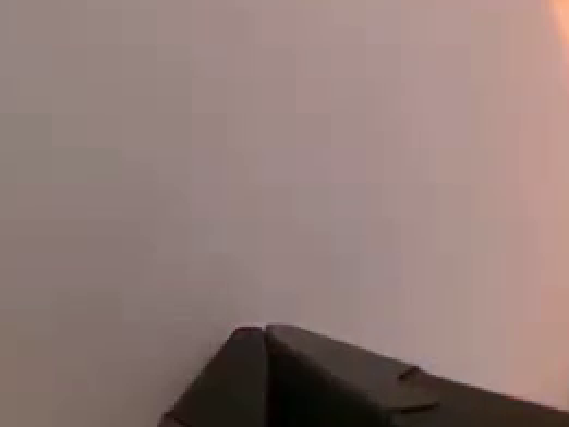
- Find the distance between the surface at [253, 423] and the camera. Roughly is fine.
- 7 cm, roughly.
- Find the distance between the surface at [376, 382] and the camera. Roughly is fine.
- 7 cm, roughly.
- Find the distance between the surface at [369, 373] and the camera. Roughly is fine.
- 8 cm, roughly.
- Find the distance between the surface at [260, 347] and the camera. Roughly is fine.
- 10 cm, roughly.
